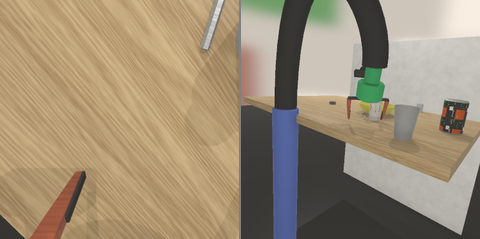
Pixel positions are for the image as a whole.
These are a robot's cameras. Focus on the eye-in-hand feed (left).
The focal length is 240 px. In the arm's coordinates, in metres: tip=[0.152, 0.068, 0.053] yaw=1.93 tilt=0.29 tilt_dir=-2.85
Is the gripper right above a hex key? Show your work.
Hex key: pixel (212, 24)
Where the gripper would land: (174, 162)
Gap right in the picture ≈ 0.022 m
Gap up in the picture ≈ 0.086 m
Picture right, in the arm's axes = (cos(yaw), sin(yaw)) = (cos(1.93), sin(1.93)) = (-0.352, 0.936)
Picture up, in the arm's axes = (-sin(yaw), cos(yaw)) = (-0.936, -0.352)
Move = gap right × picture right + gap up × picture up = 0.022 × (-0.352, 0.936) + 0.086 × (-0.936, -0.352) = (-0.088, -0.010) m
New position = tip + move = (0.152, 0.068) + (-0.088, -0.010) = (0.064, 0.058) m
Length of the move = √((-0.088)² + (-0.010)²) = 0.089 m
Lined up (within 0.02 m)? 0.089 ≥ 0.02, so no
